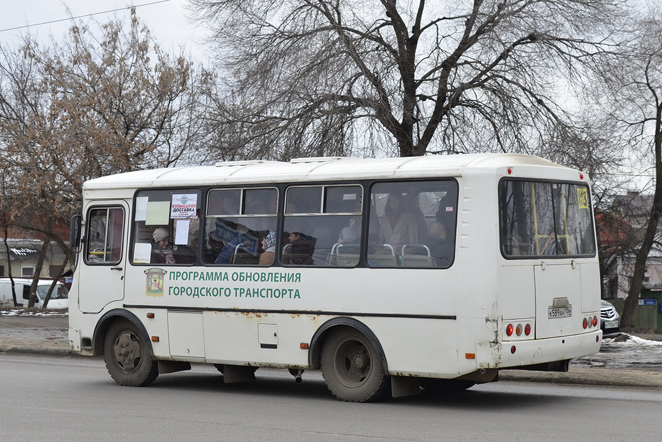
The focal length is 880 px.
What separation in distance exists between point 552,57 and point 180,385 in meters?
10.9

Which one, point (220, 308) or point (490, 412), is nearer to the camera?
point (490, 412)

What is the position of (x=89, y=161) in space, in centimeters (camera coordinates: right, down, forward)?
(-670, -165, 2430)

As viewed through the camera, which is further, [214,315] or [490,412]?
[214,315]

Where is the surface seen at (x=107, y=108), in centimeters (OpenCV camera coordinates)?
(-651, -328, 2548)

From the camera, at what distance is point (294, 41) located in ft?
61.6

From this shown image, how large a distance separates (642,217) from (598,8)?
47.3 feet

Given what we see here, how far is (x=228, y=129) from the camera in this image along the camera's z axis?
19406 mm

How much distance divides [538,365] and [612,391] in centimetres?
190

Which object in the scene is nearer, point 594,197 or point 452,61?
point 452,61

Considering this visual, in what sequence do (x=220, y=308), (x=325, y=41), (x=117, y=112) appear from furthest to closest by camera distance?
(x=117, y=112) → (x=325, y=41) → (x=220, y=308)

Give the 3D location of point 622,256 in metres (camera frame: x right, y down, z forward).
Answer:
(10.84, 1.32, 32.56)

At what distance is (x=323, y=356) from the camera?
10219 millimetres

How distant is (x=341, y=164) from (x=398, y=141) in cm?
824

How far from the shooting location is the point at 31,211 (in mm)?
26219

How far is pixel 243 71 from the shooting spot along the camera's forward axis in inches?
763

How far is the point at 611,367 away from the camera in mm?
13266

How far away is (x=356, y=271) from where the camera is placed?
9906 millimetres

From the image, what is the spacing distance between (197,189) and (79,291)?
2.50 metres

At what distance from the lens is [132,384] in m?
12.0

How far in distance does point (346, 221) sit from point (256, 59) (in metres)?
9.95

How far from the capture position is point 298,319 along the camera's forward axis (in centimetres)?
1033

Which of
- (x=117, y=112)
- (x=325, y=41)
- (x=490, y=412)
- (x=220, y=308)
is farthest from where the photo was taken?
(x=117, y=112)
